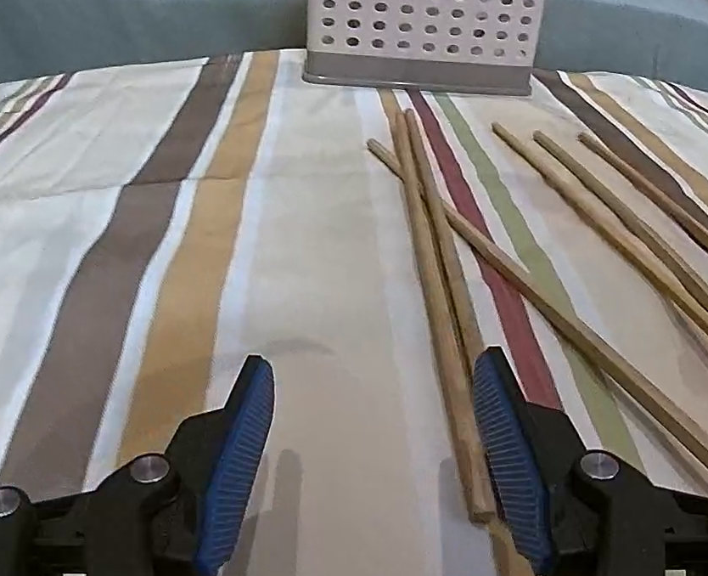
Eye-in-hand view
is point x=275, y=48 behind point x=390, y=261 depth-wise Yes.
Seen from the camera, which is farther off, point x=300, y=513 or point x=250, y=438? Measured from the camera, the farther of point x=300, y=513 and point x=250, y=438 is point x=300, y=513.
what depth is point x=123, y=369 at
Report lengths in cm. From the viewpoint of this photo, point x=123, y=369 is 15.9 cm away.
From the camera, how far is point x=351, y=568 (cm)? The estimated depth of point x=351, y=568 from the camera is 11.6 cm.
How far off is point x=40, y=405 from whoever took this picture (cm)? Measured from the camera, point x=40, y=405 is 14.4 cm away.
